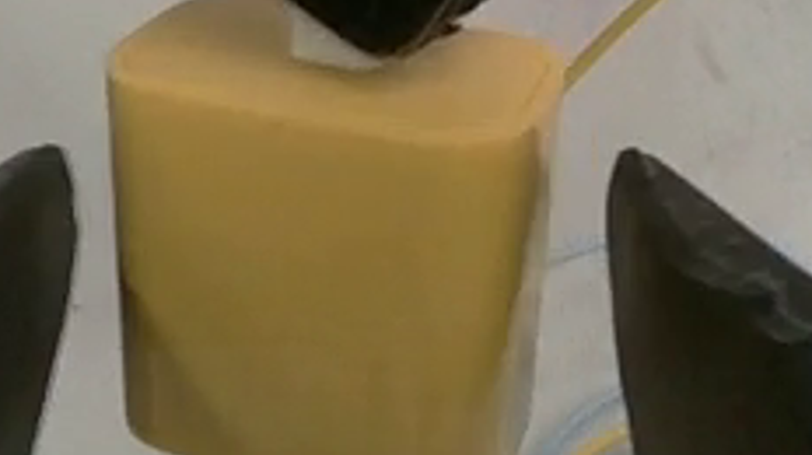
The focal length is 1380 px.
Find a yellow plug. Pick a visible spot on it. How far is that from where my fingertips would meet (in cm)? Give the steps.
Where the fingertips would meet: at (338, 184), depth ≈ 14.9 cm
Yellow plug: at (330, 229), depth ≈ 12.7 cm
Ahead = object depth − fingertip depth = 12.7 − 14.9 = -2.2 cm
Right of the fingertips ≈ 0.0 cm
Down from the fingertips ≈ 0.2 cm
Distance = √(ahead² + right² + down²) = √((-2.2)² + 0.0² + 0.2²) = 2.2 cm
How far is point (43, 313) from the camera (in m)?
0.141
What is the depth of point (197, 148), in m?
0.128
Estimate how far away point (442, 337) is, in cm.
12.8
